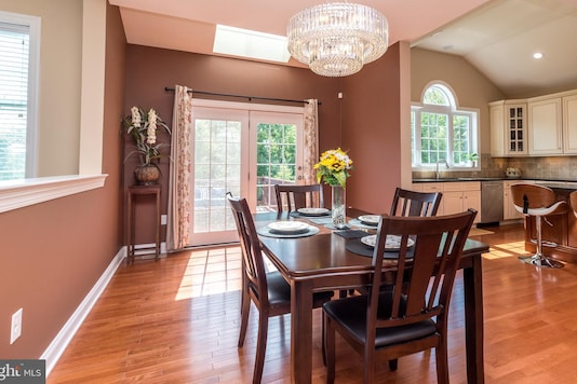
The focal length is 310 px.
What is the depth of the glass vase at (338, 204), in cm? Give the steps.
Endpoints: (337, 185), (339, 229)
Actual size ≈ 30.9 cm
Size in pixels = √((339 − 337)² + (229 − 185)²) = 44 px
Distance from the camera = focal length × actual size / size in pixels = 310 × 30.9 / 44 = 217.7 cm
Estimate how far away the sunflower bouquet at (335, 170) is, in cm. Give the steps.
Endpoints: (339, 147), (339, 186)
Actual size ≈ 25.9 cm
Size in pixels = 186 − 147 = 39 px
Distance from the camera = focal length × actual size / size in pixels = 310 × 25.9 / 39 = 205.9 cm
